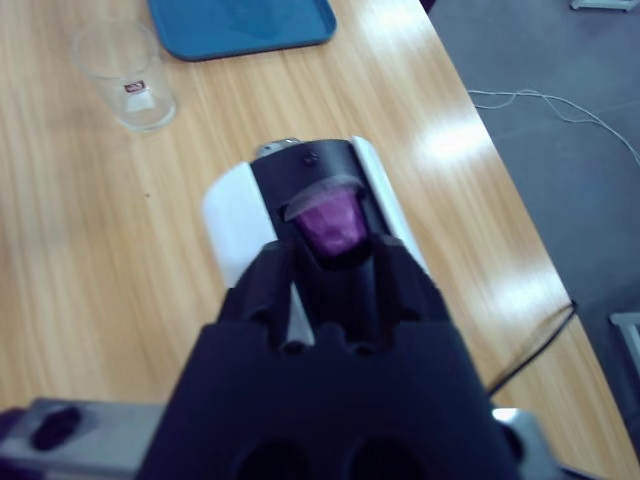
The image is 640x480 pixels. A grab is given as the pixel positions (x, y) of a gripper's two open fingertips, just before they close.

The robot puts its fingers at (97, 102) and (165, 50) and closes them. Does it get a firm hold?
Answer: Yes

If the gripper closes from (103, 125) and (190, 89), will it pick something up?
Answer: No

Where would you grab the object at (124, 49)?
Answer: [[79, 85], [170, 58]]

